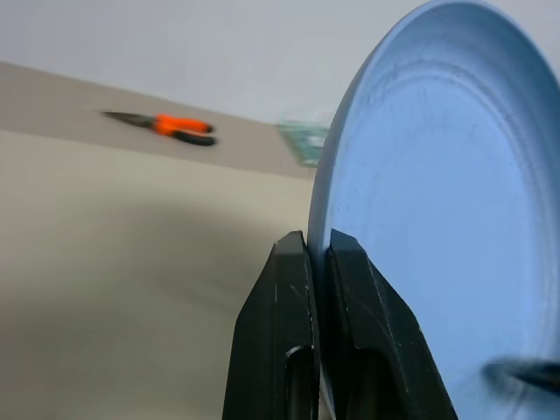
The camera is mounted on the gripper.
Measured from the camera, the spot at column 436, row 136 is 0.150 metres away.
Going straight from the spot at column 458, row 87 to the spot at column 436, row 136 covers 0.031 metres.
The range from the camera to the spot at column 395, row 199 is 0.134 metres.
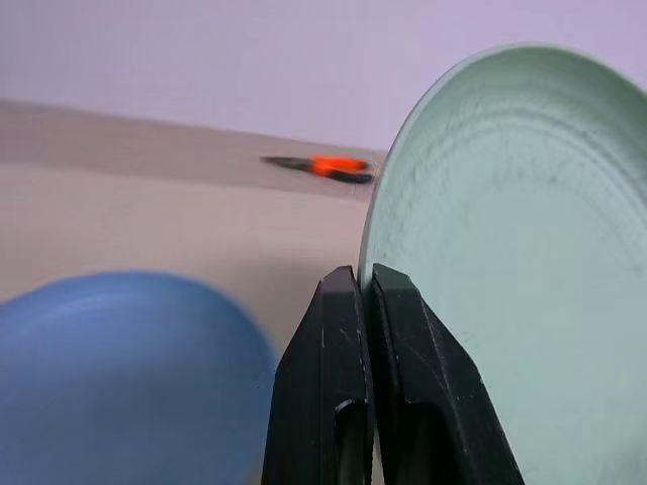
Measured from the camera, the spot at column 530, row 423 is 0.127 metres away.
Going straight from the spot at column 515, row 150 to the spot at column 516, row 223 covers 0.029 metres.
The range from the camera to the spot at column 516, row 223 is 0.146 metres.
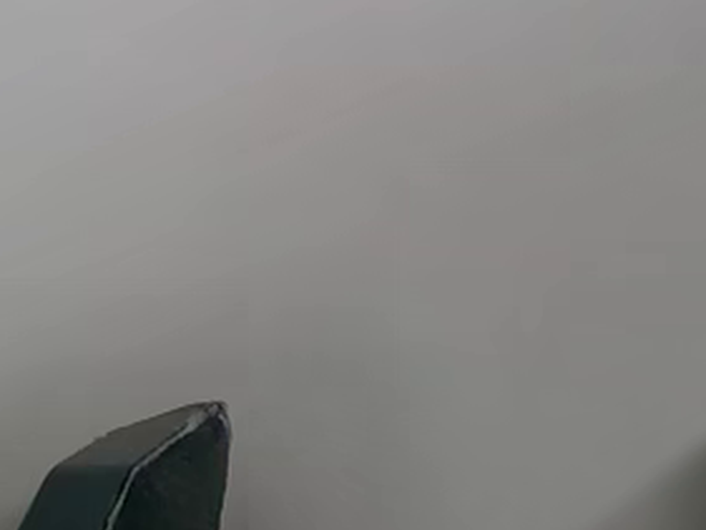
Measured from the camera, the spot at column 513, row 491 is 0.099 metres away.
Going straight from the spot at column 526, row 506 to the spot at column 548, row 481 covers 0.004 metres.
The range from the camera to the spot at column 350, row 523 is 0.098 metres.
